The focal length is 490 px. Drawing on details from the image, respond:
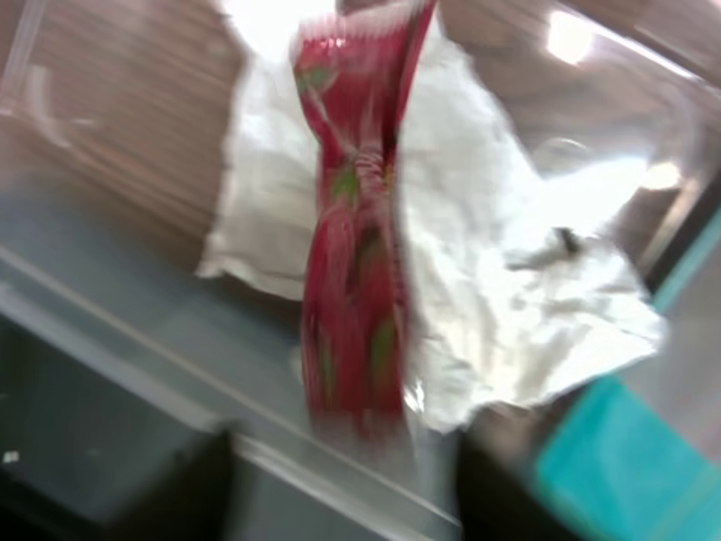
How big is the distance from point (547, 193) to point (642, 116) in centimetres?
4.7

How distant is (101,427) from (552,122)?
0.853 ft

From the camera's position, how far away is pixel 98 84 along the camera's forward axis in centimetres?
21.9

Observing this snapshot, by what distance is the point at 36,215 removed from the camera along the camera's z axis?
194 mm

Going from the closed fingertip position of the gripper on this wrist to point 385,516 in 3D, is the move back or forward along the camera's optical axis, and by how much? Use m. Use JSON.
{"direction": "forward", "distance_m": 0.039}

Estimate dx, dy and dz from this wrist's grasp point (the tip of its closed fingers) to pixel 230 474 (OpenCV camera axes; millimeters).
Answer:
(-20, 3, -7)

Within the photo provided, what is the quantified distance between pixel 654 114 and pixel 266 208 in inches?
6.39

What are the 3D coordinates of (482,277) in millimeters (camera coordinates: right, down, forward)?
(45, 2, 180)

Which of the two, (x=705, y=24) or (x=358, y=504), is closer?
(x=358, y=504)

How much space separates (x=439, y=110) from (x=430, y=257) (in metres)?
0.06

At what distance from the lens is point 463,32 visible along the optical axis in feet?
0.66

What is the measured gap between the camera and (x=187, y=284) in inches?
8.46

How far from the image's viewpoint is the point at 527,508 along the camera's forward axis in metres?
0.06

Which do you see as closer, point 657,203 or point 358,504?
point 358,504

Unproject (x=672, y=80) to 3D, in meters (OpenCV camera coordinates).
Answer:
(0.123, -0.075, 0.195)

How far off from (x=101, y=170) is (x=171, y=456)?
146 mm

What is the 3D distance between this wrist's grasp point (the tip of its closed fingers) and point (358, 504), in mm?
49

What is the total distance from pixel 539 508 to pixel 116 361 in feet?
0.38

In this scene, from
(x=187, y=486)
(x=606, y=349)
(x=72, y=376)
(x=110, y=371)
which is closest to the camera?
(x=187, y=486)

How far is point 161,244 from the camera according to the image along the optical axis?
0.740 ft

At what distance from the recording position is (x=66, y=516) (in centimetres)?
25.9

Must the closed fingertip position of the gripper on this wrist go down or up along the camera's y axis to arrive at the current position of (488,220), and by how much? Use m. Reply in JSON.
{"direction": "up", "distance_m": 0.053}

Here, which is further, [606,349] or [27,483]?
[27,483]

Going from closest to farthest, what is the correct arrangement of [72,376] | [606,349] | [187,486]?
1. [187,486]
2. [606,349]
3. [72,376]

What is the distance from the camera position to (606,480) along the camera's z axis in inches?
6.63

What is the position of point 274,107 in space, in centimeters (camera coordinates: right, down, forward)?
(-3.5, -6.5, 19.4)

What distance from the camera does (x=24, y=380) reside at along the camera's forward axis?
0.814ft
